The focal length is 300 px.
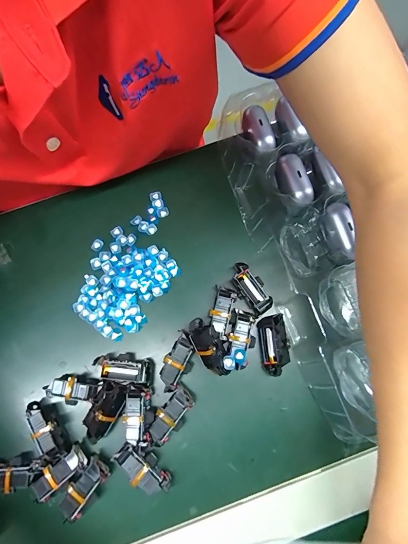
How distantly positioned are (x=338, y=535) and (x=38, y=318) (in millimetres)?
339

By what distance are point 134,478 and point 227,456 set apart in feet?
0.276

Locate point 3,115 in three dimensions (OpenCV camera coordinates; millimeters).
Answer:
(-125, -98, 185)

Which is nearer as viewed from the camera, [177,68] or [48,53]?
[48,53]

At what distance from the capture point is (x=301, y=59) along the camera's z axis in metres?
0.165

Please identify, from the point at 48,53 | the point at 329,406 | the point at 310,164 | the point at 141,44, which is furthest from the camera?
the point at 310,164

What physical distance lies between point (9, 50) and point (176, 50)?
0.096m

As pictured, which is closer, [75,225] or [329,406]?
[329,406]

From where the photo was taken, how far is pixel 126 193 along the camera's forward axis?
332 millimetres

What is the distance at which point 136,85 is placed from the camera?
0.699ft

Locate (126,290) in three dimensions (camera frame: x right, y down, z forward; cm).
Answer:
(-7.8, 1.9, 30.0)

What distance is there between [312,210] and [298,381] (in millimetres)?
168

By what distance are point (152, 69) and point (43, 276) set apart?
0.230 metres

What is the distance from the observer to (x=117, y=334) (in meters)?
0.296

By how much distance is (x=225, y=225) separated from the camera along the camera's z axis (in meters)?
0.324

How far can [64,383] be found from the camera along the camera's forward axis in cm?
27.2

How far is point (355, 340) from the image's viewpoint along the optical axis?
286 mm

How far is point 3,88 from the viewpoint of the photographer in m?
0.170

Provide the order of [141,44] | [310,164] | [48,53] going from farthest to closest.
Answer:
[310,164] > [141,44] > [48,53]

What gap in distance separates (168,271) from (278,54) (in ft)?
0.666

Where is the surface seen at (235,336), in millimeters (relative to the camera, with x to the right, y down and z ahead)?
(29, 60, 276)

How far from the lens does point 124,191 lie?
33.4 cm

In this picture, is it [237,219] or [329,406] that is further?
[237,219]
